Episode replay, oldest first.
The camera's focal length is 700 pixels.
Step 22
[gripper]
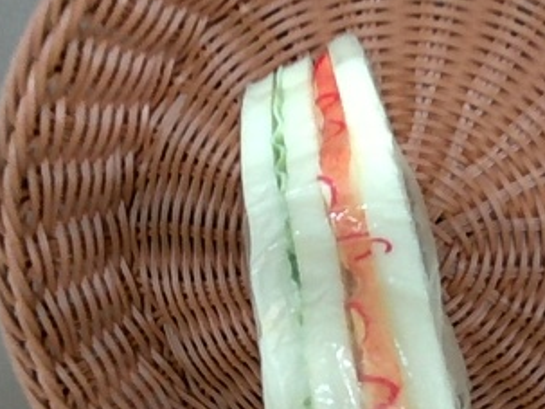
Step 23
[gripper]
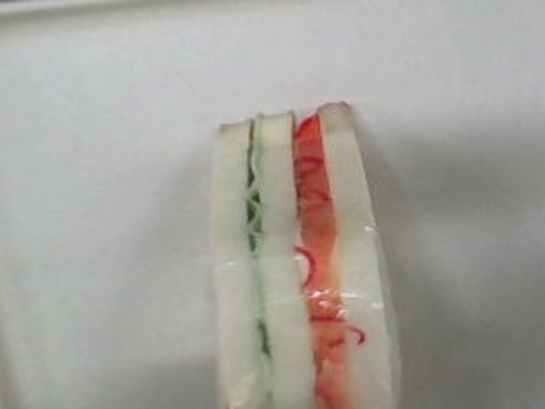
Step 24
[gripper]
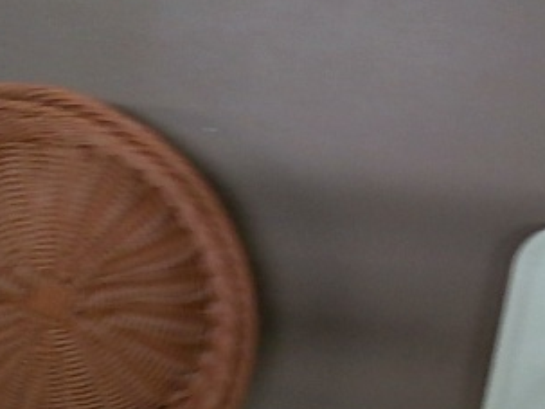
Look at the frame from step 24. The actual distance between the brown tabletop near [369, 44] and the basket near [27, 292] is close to 0.29 m.
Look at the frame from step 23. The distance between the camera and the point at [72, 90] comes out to 0.25 m.
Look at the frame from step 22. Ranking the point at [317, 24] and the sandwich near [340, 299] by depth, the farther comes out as the point at [317, 24].
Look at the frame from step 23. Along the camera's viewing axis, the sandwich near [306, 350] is 0.18 m out.
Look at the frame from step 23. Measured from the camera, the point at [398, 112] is 0.25 m away.
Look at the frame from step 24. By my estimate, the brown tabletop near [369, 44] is 0.47 m from the camera.
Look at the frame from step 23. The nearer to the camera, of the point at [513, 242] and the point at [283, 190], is the point at [283, 190].
